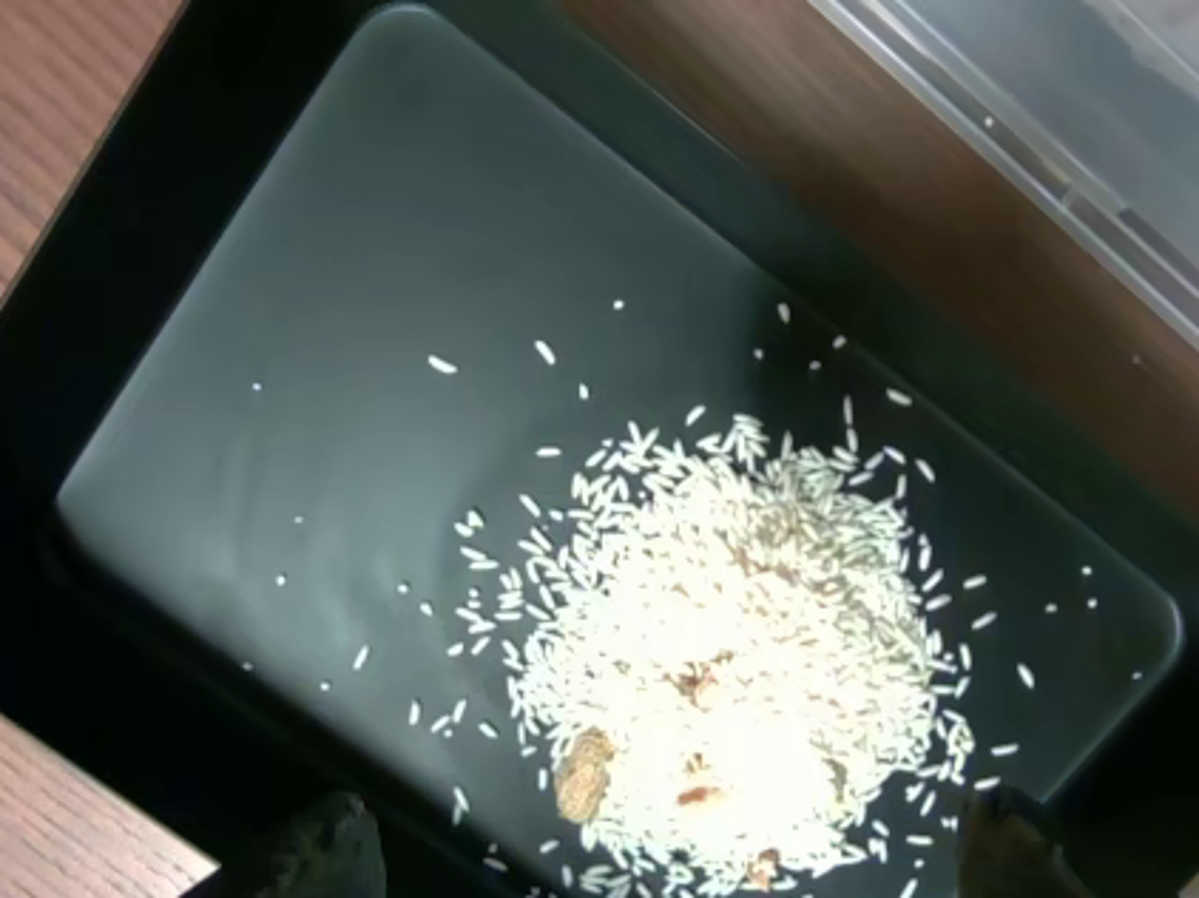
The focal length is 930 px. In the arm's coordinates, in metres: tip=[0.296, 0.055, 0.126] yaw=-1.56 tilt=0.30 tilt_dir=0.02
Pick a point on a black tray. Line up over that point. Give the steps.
Black tray: pixel (203, 439)
Spot straight below the gripper: (657, 570)
Error right in the image ≈ -0.112 m
Error up in the image ≈ 0.030 m
Image right, in the arm's axes = (cos(yaw), sin(yaw)) = (cos(-1.56), sin(-1.56)) = (0.011, -1.000)
Image up, in the arm's axes = (-sin(yaw), cos(yaw)) = (1.000, 0.011)
Move = error right × image right + error up × image up = -0.112 × (0.011, -1.000) + 0.030 × (1.000, 0.011) = (0.029, 0.112) m
Target = tip + move = (0.296, 0.055) + (0.029, 0.112) = (0.325, 0.167) m
Distance to move = √(0.029² + 0.112²) = 0.116 m
Lined up to begin with (within 0.02 m)? 0.116 ≥ 0.02, so no
